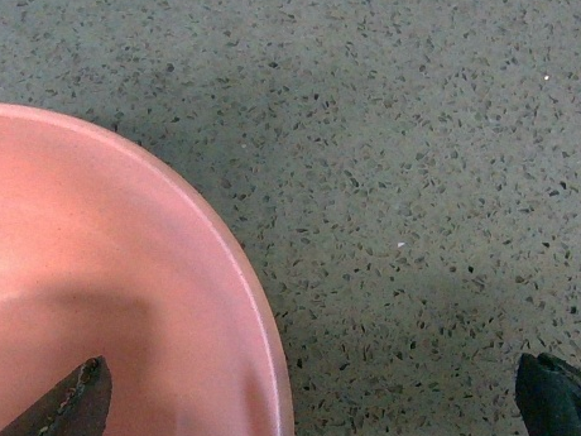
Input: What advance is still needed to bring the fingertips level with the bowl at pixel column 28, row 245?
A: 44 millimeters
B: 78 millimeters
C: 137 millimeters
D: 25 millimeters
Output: A
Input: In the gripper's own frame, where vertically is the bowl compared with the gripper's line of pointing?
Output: 3 millimeters up
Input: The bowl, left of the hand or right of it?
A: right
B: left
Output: B
